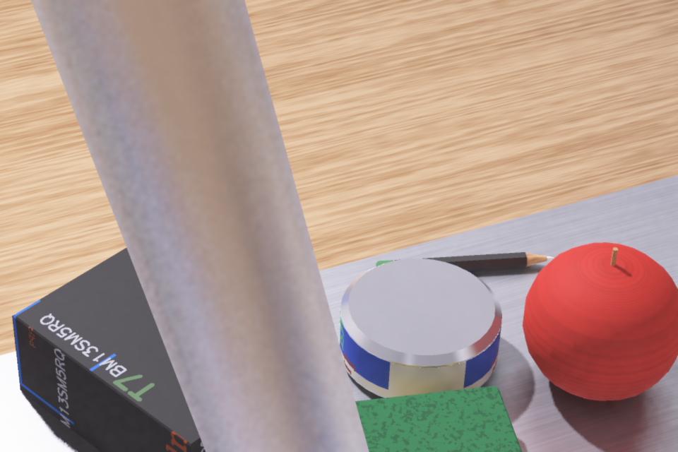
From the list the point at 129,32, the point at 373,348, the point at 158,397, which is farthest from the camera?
the point at 373,348

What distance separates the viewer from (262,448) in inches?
21.47

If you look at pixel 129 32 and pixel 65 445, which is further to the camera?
pixel 65 445

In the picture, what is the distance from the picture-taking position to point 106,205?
2.257m

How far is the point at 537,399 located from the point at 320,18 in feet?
5.643

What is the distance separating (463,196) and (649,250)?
1.251 m

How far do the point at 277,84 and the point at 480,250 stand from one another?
57.60 inches

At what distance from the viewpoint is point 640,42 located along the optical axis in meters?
2.591

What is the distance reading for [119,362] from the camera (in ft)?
2.887

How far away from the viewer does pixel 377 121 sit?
7.935 feet

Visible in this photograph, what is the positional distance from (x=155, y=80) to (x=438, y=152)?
6.364ft

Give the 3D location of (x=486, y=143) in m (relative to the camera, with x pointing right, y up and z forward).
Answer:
(0.194, 0.109, 2.386)

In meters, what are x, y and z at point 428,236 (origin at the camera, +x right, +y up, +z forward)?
(0.110, -0.013, 2.230)

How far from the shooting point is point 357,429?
0.574 metres

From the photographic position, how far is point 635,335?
89.7cm

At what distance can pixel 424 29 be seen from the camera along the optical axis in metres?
2.601

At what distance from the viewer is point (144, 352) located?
88.6cm

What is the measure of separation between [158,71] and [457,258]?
0.599 m

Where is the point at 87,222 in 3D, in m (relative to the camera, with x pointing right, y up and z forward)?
(-0.309, 0.004, 2.229)

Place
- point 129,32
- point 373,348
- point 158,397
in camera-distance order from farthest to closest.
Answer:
point 373,348, point 158,397, point 129,32

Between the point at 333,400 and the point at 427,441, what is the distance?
1.124 ft
